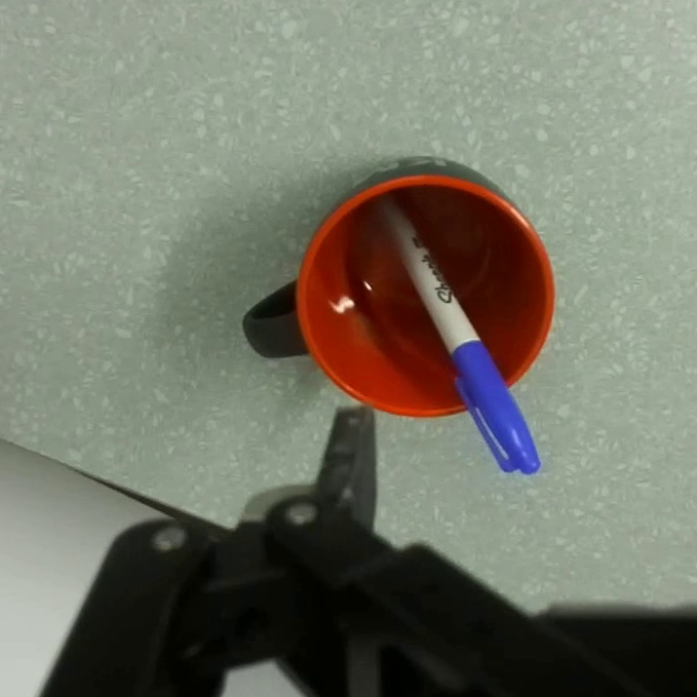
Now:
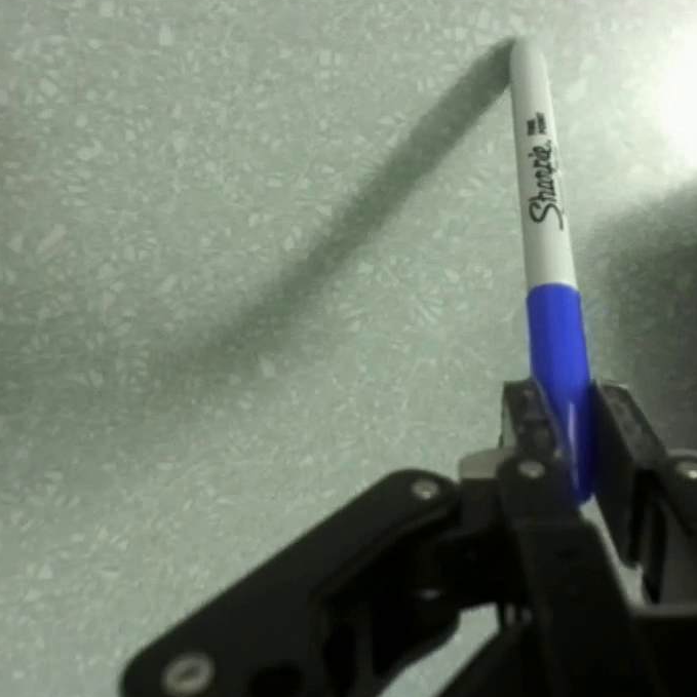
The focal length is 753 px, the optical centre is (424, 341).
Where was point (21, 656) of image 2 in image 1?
[597, 543]
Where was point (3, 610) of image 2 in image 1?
[583, 517]
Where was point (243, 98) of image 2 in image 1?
[684, 171]
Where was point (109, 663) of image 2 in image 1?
[650, 539]
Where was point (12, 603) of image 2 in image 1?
[588, 512]
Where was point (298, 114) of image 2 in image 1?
out of view
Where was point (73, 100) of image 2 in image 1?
[583, 208]
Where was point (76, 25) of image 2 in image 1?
[579, 164]
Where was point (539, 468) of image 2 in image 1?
on the gripper
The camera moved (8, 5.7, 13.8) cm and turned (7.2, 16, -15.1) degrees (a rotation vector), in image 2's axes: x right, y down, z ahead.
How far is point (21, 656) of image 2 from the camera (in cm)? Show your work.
Same point in image 1: (597, 543)
Lens distortion: small
With the camera's turn undone = (597, 543) rotated by (-7.2, -16, 15.1) degrees = (316, 656)
Shift in x = 316 − 21 = 295 px
Pixels from centre = 316 − 424 = -108 px
Depth = (focal length × move right − pixels from centre × move ahead) / shift = (753 × 8 − (-108) × 13.8) / 295 = (6024 − (-1490.4)) / 295 = 7514.4 / 295 = 25.5 cm
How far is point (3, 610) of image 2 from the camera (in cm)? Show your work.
Same point in image 1: (583, 517)
Lens distortion: small
With the camera's turn undone = (583, 517) rotated by (-7.2, -16, 15.1) degrees = (309, 626)
Shift in x = 309 − 3 = 306 px
Pixels from centre = 309 − 424 = -115 px
Depth = (focal length × move right − pixels from centre × move ahead) / shift = (753 × 8 − (-115) × 13.8) / 306 = (6024 − (-1587)) / 306 = 7611 / 306 = 24.9 cm
